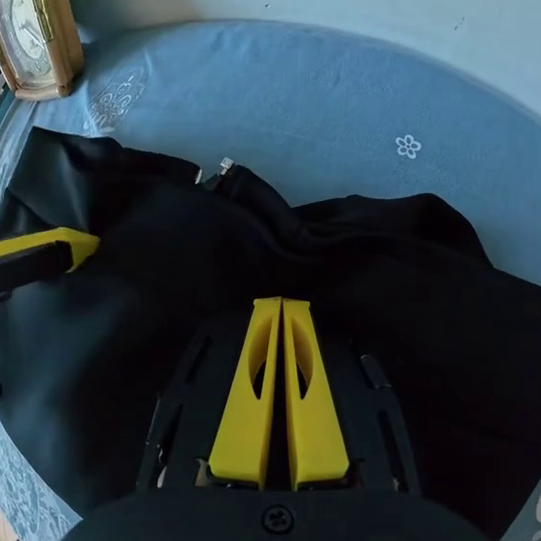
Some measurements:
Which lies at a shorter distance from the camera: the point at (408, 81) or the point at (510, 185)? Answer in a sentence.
Between the point at (408, 81) and the point at (510, 185), the one closer to the camera is the point at (510, 185).
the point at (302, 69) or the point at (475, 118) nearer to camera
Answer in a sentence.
For the point at (302, 69) versus the point at (475, 118), closer to the camera is the point at (475, 118).
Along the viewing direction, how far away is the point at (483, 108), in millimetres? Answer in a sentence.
The depth of the point at (483, 108) is 258 mm.
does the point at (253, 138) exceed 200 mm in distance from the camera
Yep
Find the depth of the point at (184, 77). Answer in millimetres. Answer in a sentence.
The picture puts the point at (184, 77) at a depth of 384 mm.
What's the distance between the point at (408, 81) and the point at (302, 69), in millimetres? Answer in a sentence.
Measured point to point, the point at (408, 81) and the point at (302, 69) are 143 mm apart.
